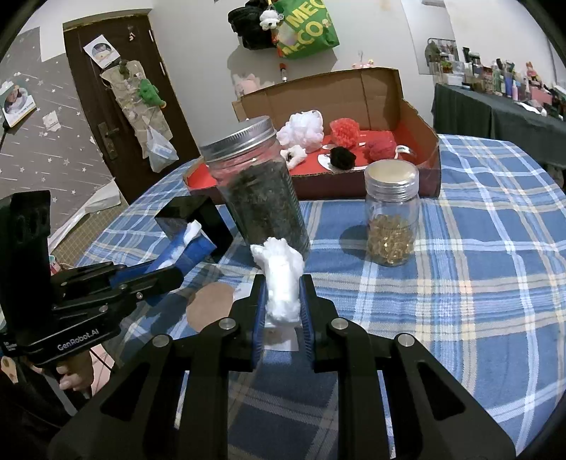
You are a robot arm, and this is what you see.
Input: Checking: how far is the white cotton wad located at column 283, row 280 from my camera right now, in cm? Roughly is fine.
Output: 11 cm or so.
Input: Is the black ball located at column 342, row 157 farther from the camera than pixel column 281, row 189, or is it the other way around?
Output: The black ball located at column 342, row 157 is further.
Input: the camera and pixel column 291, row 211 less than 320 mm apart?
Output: Yep
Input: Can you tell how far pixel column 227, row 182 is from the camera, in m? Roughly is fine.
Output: Somewhere near 0.15 m.
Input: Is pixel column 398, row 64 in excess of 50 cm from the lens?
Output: Yep
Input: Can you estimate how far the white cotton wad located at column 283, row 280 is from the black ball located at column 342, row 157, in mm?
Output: I'd say 235 mm.
